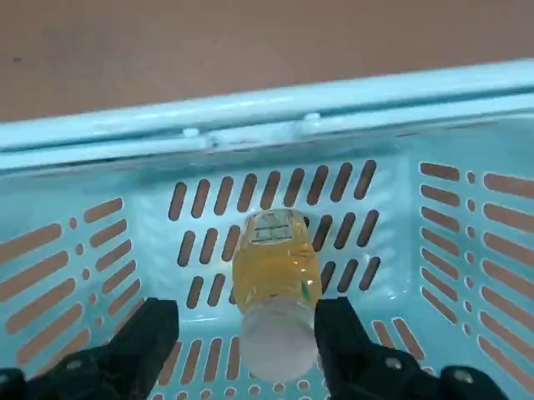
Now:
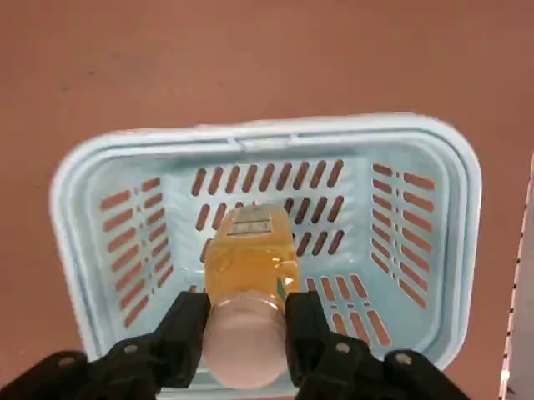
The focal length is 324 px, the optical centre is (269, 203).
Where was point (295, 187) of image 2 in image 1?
[311, 202]
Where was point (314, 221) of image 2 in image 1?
[338, 246]
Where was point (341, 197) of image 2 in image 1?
[375, 213]
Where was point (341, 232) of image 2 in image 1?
[377, 259]
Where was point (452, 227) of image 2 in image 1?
out of view
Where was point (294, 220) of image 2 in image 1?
[312, 245]
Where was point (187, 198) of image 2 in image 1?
[163, 224]
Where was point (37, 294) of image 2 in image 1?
out of view
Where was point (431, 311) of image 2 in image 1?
out of view
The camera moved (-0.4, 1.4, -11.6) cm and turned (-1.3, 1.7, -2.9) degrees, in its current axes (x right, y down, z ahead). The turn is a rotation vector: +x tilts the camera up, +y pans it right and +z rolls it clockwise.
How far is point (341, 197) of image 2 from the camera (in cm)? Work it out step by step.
In image 1: (375, 213)
Lens distortion: small
With the camera's turn undone = (375, 213) rotated by (1.3, -1.7, 2.9) degrees = (364, 211)
Disparity in x = 364 - 341 = 23 px
Pixels from centre = 364 - 269 = 95 px
Depth = (focal length * move right - pixels from centre * move ahead) / disparity = (324 * (-0.4) - 95 * (-11.6)) / 23 = (-129.6 - (-1102)) / 23 = 972.4 / 23 = 42.3 cm
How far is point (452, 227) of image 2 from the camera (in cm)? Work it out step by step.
In image 1: out of view, so can't triangulate
Depth by eye ≈ 25.5 cm
